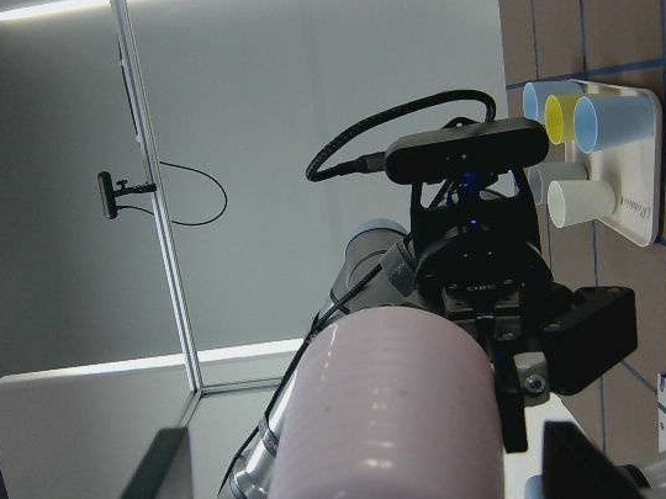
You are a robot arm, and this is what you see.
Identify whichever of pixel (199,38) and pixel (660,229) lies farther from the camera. pixel (199,38)
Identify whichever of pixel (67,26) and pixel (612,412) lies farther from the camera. pixel (67,26)
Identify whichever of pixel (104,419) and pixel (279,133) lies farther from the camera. pixel (104,419)
